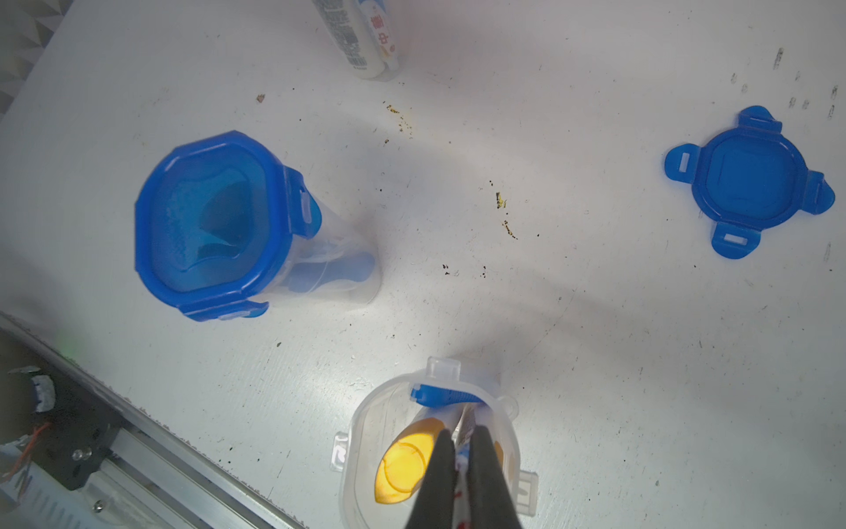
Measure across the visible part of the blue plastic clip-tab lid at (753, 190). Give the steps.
Actual size ~ 8.5 cm
Endpoints: (721, 133), (773, 225)
Size in the image = sqrt((773 - 721)**2 + (225 - 133)**2) = 106 px
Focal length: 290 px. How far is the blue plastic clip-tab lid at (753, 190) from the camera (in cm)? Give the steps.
Distance = focal length * actual size / size in the image = 290 * 8.5 / 106 = 23.3 cm
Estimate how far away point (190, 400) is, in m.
0.283
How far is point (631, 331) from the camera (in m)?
0.251
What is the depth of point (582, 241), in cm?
26.7
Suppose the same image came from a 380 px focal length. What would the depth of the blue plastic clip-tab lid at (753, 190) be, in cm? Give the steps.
Distance = focal length * actual size / size in the image = 380 * 8.5 / 106 = 30.5 cm
